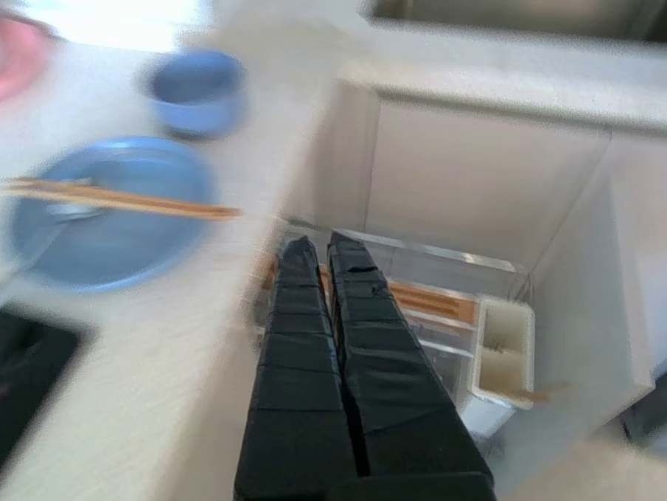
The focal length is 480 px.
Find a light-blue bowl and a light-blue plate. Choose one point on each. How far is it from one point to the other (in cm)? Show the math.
Light-blue bowl: pixel (180, 82), depth: about 56.1 cm
Light-blue plate: pixel (115, 248), depth: about 44.7 cm
Difference across the image: about 20.3 cm
Depth difference = 56.1 - 44.7 = 11.4 cm
Straight-line distance = sqrt(difference across the image^2 + depth difference^2) = sqrt(20.3^2 + 11.4^2) = 23.3 cm
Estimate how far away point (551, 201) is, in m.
0.737
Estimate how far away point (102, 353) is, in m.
0.391
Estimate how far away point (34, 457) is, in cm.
34.6
